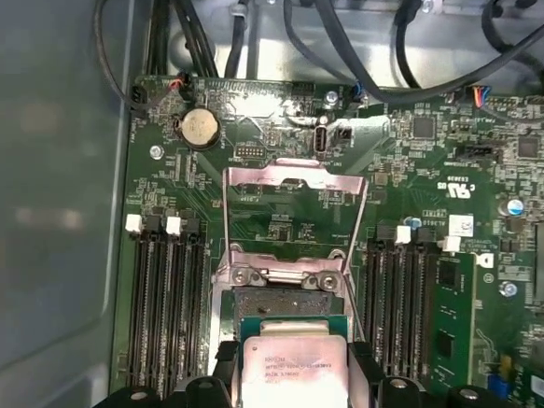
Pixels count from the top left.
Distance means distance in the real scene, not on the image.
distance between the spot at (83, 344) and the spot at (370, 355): 13.1 cm
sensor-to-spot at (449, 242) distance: 17.8 cm
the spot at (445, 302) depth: 18.0 cm
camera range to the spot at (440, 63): 22.0 cm
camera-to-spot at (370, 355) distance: 13.6 cm
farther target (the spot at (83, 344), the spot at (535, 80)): the spot at (535, 80)
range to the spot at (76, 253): 16.4 cm
